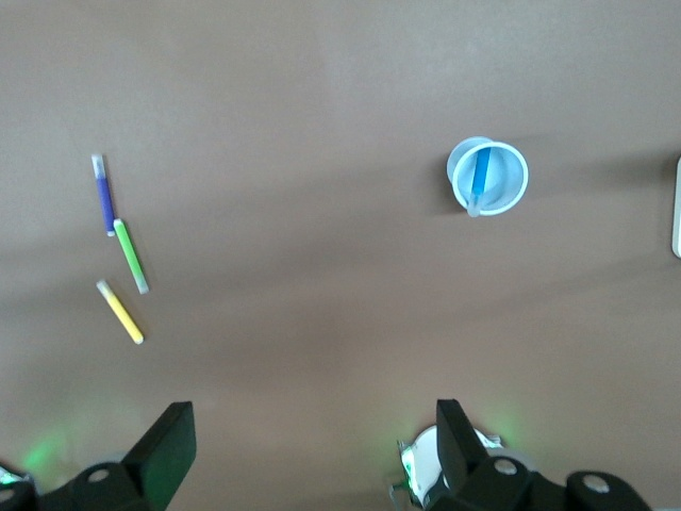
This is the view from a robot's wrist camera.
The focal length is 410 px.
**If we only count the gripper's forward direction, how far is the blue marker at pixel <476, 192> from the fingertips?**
36.7 cm

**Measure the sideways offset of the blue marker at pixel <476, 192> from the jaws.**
18.2 cm right

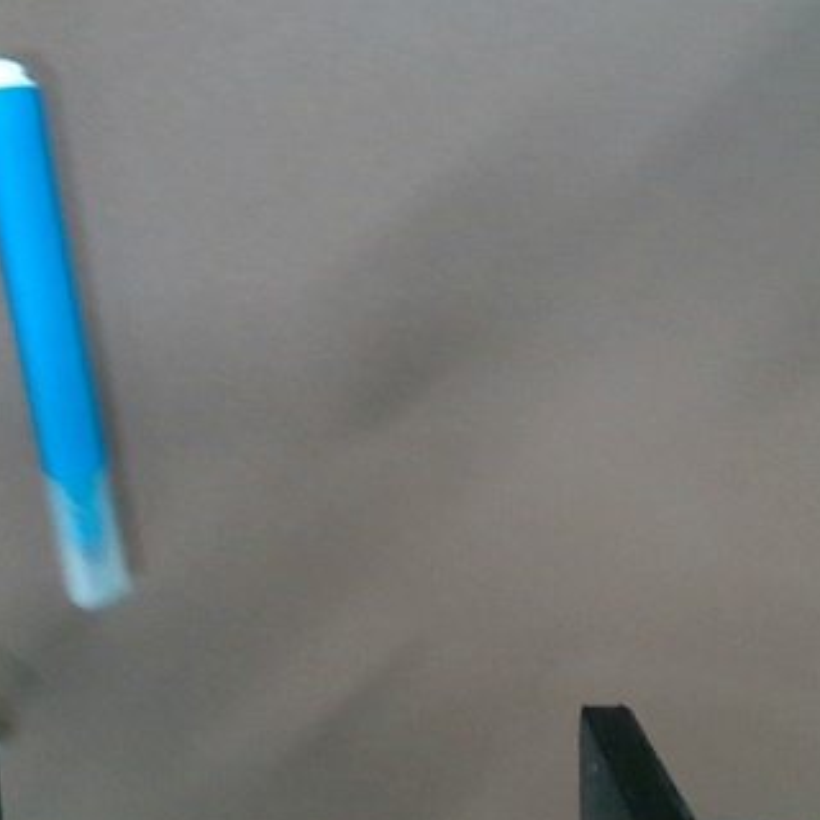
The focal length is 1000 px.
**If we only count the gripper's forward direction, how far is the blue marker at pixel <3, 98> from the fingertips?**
6.2 cm

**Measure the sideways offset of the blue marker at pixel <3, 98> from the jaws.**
6.4 cm left

